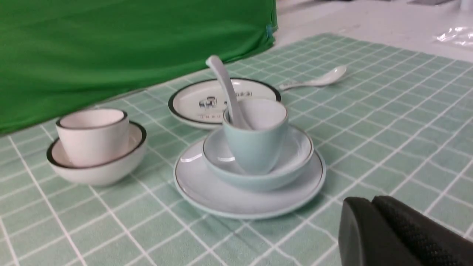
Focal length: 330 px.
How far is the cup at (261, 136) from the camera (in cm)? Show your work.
True span ≈ 6.5 cm
Endpoints: (225, 136), (285, 136)
Apparent span = 285 − 225 = 60 px
Depth = focal length × true span / apparent span = 330 × 6.5 / 60 = 35.8 cm
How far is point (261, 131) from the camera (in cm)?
33.8
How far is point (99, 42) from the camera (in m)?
0.592
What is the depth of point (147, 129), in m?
0.527
